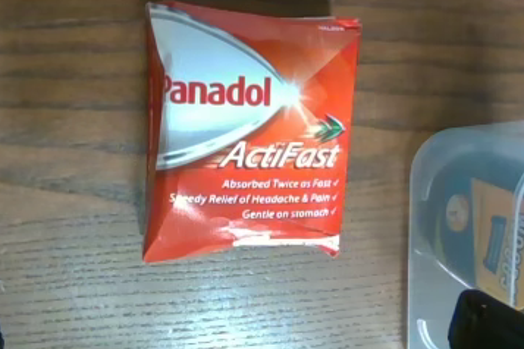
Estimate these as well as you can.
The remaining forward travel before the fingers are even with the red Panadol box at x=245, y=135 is 66 mm.
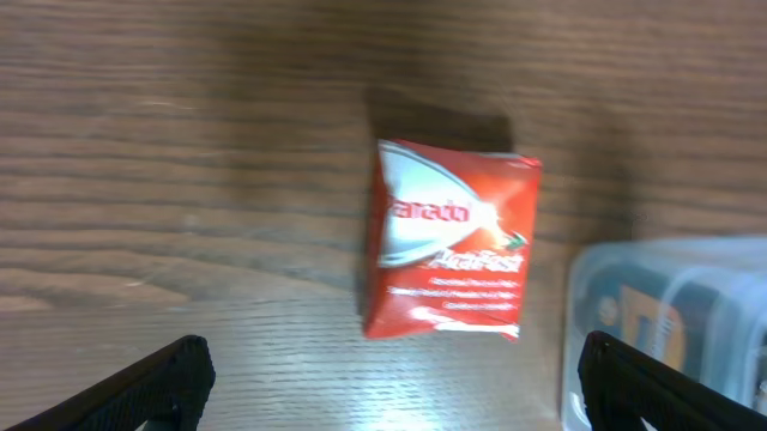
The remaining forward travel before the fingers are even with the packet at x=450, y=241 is 67 mm.
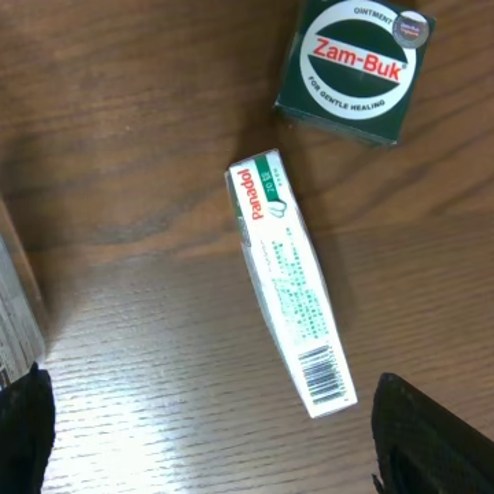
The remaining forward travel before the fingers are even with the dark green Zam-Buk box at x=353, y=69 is 155 mm.
